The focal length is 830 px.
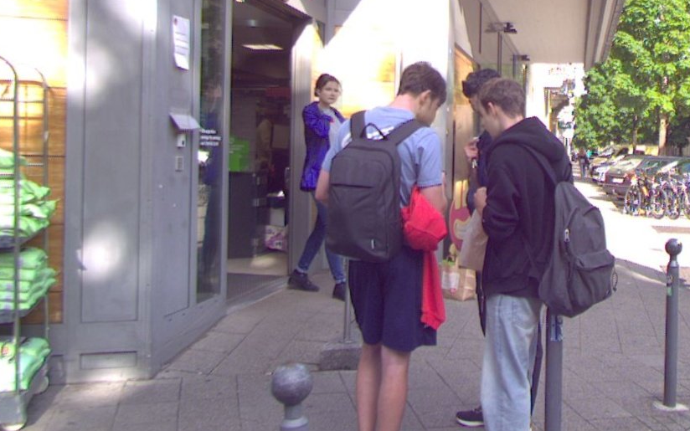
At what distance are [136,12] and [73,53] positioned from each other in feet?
1.34

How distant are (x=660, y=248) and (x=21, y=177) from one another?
368 inches

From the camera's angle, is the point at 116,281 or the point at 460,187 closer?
the point at 460,187

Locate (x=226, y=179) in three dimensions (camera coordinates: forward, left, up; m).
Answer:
(5.93, 0.79, 0.25)

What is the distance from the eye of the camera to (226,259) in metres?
5.94

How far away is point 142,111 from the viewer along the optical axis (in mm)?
4963

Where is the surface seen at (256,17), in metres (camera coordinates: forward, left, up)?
(8.62, 0.87, 1.96)

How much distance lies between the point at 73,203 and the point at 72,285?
0.44 metres

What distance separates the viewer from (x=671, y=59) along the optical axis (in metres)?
32.1

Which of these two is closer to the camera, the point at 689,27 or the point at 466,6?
the point at 466,6

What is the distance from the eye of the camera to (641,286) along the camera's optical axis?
26.5ft

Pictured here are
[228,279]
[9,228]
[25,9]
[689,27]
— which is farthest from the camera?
[689,27]

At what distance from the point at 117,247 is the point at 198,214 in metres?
0.64

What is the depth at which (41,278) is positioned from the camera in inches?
178

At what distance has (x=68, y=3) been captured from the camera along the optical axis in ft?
16.0

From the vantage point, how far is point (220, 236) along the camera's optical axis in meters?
5.95

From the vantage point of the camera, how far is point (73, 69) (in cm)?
490

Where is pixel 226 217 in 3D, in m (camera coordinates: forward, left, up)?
(5.94, 0.79, 0.00)

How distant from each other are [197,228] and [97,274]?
0.73 m

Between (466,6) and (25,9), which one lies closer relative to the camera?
(25,9)

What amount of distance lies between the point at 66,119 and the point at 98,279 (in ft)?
2.92

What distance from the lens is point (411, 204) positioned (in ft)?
11.2

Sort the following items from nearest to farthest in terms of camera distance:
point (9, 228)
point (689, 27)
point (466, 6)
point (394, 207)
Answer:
point (394, 207)
point (9, 228)
point (466, 6)
point (689, 27)
